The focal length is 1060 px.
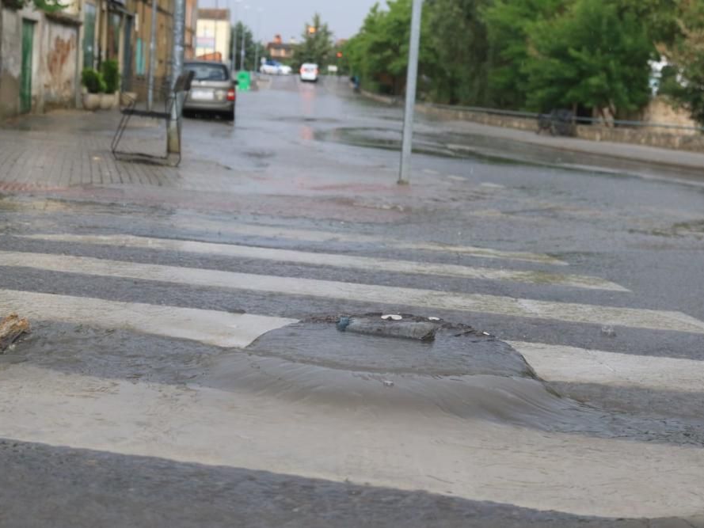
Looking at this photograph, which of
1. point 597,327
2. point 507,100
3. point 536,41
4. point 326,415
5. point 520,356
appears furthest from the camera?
point 507,100

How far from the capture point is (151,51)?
36.8m

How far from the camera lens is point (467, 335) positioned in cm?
550

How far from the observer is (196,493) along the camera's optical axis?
3275mm

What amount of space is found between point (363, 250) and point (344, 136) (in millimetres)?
20201

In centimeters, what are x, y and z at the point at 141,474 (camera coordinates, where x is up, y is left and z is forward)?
(-68, 68, 340)

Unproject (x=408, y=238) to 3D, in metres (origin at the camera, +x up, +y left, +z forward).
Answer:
(0.23, -0.51, 9.64)

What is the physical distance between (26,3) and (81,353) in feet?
59.4

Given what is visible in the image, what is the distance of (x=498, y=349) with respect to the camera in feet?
17.3

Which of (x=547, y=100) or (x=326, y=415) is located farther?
(x=547, y=100)

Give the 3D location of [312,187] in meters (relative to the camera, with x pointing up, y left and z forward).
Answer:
(1.01, 0.52, 13.91)

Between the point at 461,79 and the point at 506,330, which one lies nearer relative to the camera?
the point at 506,330

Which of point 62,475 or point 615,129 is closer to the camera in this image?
point 62,475

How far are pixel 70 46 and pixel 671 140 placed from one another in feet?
62.2

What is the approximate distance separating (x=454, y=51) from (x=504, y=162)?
40388 mm

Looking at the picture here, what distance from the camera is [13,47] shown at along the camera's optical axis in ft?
74.8

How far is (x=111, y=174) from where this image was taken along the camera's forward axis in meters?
13.0

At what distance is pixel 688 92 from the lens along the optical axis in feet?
117

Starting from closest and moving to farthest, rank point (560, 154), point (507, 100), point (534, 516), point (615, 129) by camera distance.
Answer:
point (534, 516)
point (560, 154)
point (615, 129)
point (507, 100)

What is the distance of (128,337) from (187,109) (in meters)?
25.9

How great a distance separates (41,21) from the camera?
2575 cm

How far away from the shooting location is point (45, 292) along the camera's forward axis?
603 centimetres

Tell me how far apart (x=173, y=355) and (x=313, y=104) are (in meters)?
49.9
